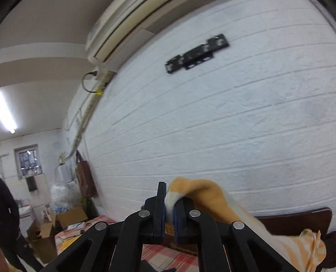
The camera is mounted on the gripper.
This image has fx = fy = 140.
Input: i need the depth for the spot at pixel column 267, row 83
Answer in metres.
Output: 0.309 metres.
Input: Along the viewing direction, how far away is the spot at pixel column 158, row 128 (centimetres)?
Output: 56.2 centimetres.
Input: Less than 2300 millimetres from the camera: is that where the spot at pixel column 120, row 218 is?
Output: Yes.
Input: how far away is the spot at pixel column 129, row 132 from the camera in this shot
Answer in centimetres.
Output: 68.5 centimetres.
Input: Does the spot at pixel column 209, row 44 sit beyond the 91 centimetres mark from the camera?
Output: No.
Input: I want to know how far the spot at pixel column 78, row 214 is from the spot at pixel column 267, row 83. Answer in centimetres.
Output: 176.0 centimetres.
